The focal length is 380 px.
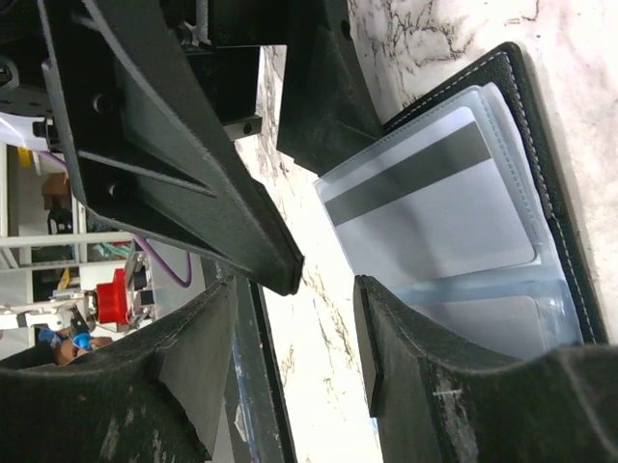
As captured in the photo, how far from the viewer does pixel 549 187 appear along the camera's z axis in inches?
4.57

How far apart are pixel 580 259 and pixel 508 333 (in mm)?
33

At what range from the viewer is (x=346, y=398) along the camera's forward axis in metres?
0.222

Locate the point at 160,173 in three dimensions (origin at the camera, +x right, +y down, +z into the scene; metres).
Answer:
(-0.047, -0.019, 0.116)

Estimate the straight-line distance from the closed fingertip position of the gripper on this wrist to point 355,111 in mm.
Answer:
75

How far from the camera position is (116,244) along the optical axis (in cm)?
204.9

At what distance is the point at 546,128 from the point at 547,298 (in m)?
0.054

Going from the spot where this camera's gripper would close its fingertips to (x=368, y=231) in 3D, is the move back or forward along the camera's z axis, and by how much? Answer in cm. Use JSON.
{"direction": "forward", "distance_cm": 2.3}

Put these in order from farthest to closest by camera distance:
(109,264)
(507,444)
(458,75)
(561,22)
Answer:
(109,264)
(458,75)
(561,22)
(507,444)

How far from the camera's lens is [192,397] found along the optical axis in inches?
3.64

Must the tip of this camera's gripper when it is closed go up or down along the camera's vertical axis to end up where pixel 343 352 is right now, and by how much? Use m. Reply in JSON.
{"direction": "down", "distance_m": 0.050}

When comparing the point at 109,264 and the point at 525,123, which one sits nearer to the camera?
the point at 525,123

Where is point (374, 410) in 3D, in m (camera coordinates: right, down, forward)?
(0.019, 0.053, 0.113)

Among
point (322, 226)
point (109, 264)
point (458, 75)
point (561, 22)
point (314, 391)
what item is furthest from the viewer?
point (109, 264)

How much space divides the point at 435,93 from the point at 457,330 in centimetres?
9.3

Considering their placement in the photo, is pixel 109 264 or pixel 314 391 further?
pixel 109 264

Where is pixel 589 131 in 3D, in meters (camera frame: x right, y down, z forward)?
(0.081, -0.030, 0.109)

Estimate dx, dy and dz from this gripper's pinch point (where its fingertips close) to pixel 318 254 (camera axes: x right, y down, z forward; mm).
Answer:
(10, -7, 89)

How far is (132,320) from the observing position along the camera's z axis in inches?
37.51

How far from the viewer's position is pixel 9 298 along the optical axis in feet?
6.817

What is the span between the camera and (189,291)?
1.699 ft

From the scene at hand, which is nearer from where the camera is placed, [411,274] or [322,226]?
[411,274]

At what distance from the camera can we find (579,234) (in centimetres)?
11.2

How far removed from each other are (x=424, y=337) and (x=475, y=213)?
0.209 feet

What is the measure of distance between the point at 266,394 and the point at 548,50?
0.308m

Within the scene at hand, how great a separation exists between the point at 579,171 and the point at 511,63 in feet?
0.134

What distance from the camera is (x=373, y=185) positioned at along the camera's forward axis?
16.1 cm
